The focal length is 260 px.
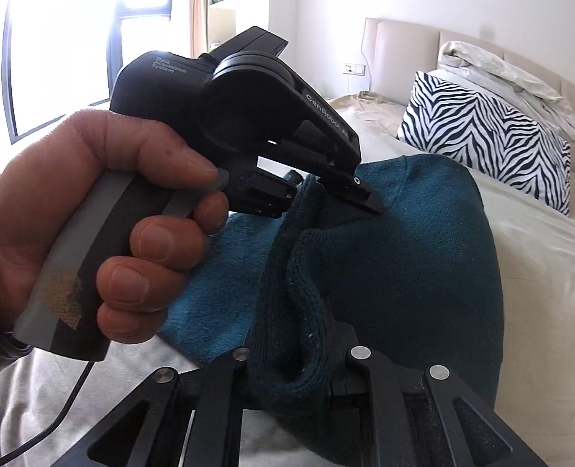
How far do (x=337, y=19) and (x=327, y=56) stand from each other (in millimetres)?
340

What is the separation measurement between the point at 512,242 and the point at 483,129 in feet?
1.44

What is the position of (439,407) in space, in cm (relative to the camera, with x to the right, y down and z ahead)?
(3.9, 4.5, 4.8)

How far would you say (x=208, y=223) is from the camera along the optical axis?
10.7 cm

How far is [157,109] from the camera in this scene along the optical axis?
0.09m

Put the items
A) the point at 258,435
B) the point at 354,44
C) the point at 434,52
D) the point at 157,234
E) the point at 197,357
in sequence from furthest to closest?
the point at 354,44 → the point at 434,52 → the point at 197,357 → the point at 258,435 → the point at 157,234

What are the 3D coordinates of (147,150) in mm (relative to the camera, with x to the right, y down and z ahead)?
(-54, -32, 86)

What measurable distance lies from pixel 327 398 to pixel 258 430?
3.97 inches

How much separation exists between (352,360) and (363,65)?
2.04m

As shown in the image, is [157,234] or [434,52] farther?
[434,52]

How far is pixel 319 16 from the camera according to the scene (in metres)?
1.53

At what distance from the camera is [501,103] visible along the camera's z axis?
0.51 m

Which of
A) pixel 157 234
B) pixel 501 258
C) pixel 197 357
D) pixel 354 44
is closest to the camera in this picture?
pixel 157 234

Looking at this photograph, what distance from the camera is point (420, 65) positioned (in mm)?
1217

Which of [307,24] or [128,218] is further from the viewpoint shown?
[307,24]

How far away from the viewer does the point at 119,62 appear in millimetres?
1516

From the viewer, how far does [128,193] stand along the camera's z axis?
0.09 m

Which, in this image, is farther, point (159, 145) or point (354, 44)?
point (354, 44)

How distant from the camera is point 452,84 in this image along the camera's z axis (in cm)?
57.9

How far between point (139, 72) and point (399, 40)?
182.7cm

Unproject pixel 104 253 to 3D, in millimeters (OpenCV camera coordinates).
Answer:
(-70, 7, 81)

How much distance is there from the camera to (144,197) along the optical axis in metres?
0.10

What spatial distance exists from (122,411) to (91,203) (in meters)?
0.08
